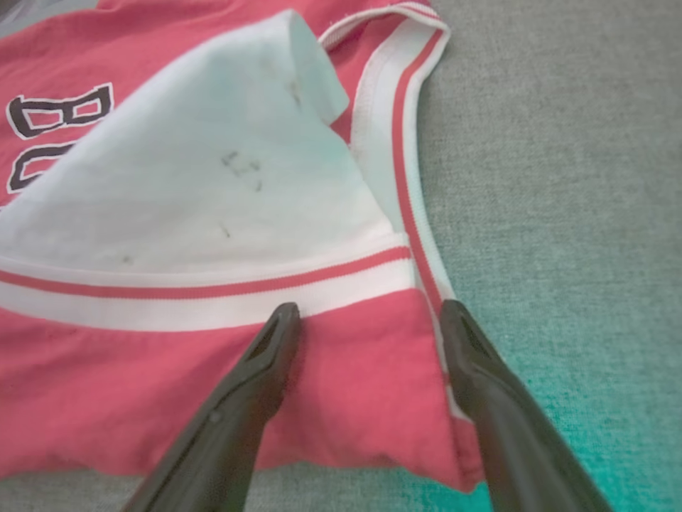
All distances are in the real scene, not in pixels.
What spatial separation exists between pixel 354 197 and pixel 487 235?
4.2cm

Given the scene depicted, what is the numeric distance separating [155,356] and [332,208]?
0.236 ft

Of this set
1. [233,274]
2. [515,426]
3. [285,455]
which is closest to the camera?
[515,426]

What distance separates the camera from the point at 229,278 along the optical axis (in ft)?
0.374

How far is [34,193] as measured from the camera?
0.111 m

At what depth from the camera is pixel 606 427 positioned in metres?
0.079

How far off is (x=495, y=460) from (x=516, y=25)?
0.156 metres

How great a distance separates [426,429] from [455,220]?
0.063m

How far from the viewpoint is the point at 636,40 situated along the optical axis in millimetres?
122

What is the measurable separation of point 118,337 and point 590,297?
144 mm

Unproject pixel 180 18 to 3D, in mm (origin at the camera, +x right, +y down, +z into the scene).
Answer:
(-81, -120, 189)

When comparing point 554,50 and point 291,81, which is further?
point 554,50

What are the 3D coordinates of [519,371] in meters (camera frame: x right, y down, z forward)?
(0.048, 0.031, 0.088)

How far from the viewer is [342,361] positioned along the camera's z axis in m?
0.096

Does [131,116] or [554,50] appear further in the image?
[554,50]

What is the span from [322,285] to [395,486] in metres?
0.059

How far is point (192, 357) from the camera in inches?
4.20

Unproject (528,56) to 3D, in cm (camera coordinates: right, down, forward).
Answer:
(7.0, -7.4, 13.0)

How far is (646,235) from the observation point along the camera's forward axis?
0.093 meters

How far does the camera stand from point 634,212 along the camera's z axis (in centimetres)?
9.7

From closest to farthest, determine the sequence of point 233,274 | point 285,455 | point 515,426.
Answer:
point 515,426
point 285,455
point 233,274

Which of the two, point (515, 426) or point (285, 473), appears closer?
point (515, 426)

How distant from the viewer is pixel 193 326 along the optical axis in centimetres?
11.2
